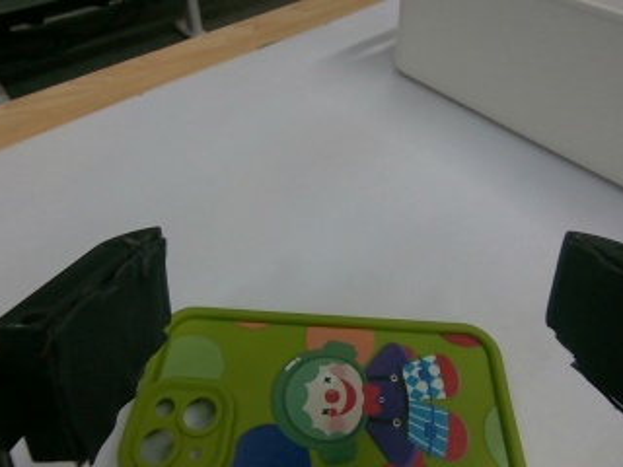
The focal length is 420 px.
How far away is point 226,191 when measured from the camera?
10.32 inches

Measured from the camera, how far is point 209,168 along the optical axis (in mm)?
277

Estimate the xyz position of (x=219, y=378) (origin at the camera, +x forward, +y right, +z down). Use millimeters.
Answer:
(175, -38, 60)

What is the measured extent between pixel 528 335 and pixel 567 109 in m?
0.153

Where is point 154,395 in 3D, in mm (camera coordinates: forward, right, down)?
(169, -63, 65)

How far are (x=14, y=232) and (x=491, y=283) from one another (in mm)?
264

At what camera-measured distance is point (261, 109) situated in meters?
0.321

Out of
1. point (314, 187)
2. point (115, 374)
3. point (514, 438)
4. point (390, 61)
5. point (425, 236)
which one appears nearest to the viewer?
point (115, 374)

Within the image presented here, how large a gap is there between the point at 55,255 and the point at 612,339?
24.7cm

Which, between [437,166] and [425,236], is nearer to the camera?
[425,236]

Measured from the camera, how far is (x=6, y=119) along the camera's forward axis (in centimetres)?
34.4

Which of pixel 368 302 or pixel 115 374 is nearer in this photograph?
pixel 115 374

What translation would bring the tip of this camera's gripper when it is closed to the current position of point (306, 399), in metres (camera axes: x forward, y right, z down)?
(0.056, -0.014, 0.059)

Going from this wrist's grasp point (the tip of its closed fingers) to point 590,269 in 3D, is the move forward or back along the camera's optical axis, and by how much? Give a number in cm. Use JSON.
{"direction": "back", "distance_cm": 3.7}

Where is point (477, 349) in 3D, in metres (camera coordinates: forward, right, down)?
(0.184, 0.073, 0.051)

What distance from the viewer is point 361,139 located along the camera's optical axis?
298 millimetres

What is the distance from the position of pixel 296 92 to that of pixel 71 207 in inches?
7.21

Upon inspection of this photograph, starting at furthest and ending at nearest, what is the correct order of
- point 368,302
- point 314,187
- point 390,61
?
point 390,61, point 314,187, point 368,302

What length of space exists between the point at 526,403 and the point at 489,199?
0.413ft

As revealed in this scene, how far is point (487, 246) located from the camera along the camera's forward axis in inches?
9.30

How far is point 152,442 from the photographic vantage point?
159mm

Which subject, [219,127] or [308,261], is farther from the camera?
[219,127]

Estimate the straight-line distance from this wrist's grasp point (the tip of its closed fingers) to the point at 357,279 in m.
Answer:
0.109

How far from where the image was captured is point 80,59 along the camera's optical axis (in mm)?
1644

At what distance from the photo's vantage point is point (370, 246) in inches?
9.27

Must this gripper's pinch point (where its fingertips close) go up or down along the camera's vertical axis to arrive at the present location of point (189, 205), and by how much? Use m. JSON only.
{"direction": "up", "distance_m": 0.025}

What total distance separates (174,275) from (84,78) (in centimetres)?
26.9
